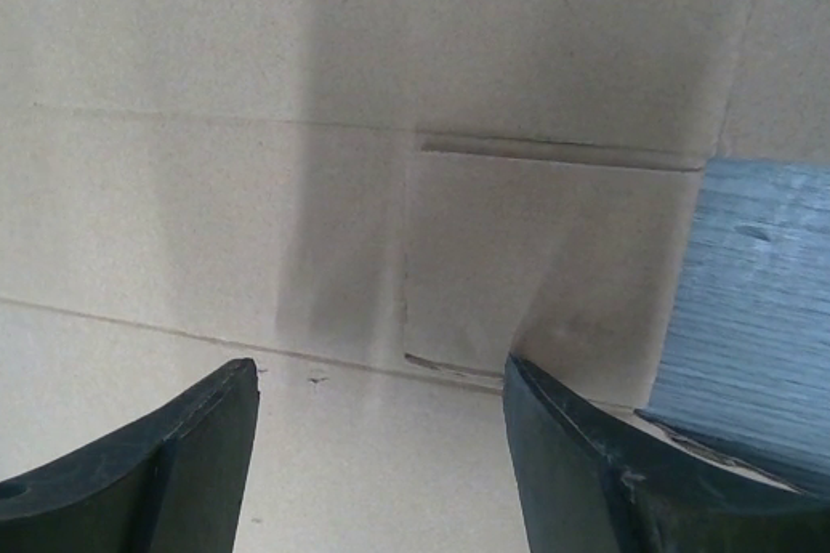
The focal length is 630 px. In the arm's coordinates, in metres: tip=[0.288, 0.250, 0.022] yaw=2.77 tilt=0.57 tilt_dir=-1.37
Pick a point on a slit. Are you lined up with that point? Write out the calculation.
Slit: at (553, 148)
Where the gripper would land: (390, 348)
Error right in the picture ≈ 0.035 m
Error up in the picture ≈ 0.052 m
Picture right, in the arm's axes = (cos(yaw), sin(yaw)) = (cos(2.77), sin(2.77)) = (-0.932, 0.363)
Picture up, in the arm's axes = (-sin(yaw), cos(yaw)) = (-0.363, -0.932)
Move = error right * picture right + error up * picture up = 0.035 * (-0.932, 0.363) + 0.052 * (-0.363, -0.932) = (-0.051, -0.036) m
Target = tip + move = (0.288, 0.250) + (-0.051, -0.036) = (0.237, 0.214) m
Distance to move = sqrt((-0.051)^2 + (-0.036)^2) = 0.062 m
Lined up (within 0.02 m)? 0.062 >= 0.02, so no
